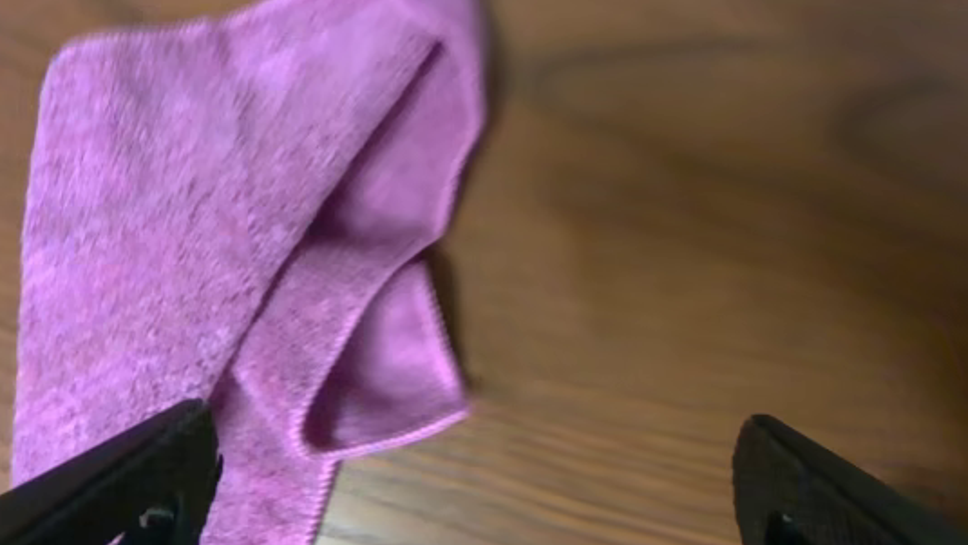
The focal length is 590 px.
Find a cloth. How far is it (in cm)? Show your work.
Location: (256, 134)
Edge pixels: (24, 225), (425, 249)
Size in pixels = √((425 - 24)² + (249 - 225)²) = 402 px
True size ≈ 15.8 cm
Depth = focal length × true size / size in pixels = 590 × 15.8 / 402 = 23.2 cm
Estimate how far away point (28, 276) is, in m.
0.23
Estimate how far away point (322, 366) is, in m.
0.20
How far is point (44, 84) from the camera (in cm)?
23.5
